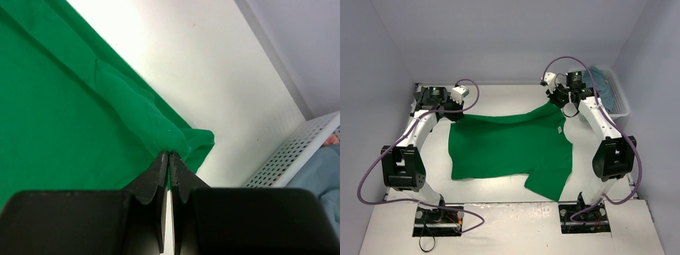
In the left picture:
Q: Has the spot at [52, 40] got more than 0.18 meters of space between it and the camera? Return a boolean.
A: true
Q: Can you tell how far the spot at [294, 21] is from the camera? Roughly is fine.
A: It's roughly 34 centimeters from the lens.
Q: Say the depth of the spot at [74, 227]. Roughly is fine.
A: The camera is 3 centimeters from the spot at [74, 227].
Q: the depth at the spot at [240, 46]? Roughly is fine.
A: Roughly 37 centimeters.
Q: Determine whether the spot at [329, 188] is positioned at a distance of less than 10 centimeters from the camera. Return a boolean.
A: false
